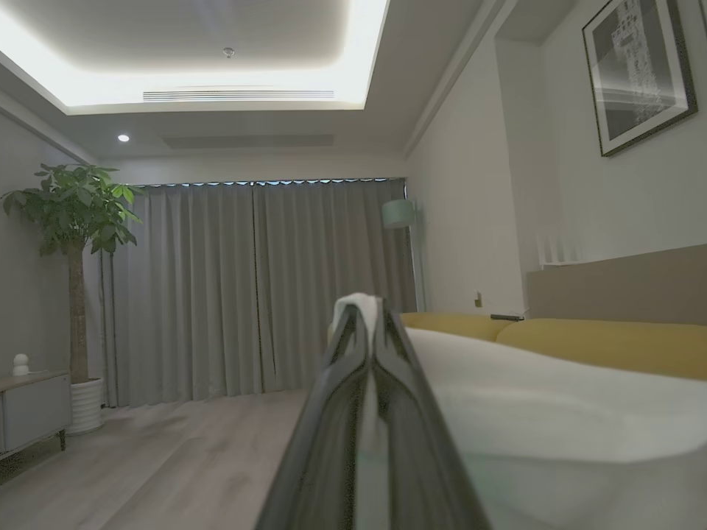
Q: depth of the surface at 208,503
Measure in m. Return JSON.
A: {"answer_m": 1.45}
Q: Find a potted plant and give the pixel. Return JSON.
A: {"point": [73, 213]}
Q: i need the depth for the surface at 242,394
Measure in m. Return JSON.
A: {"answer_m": 3.37}
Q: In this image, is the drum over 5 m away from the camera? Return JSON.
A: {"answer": null}
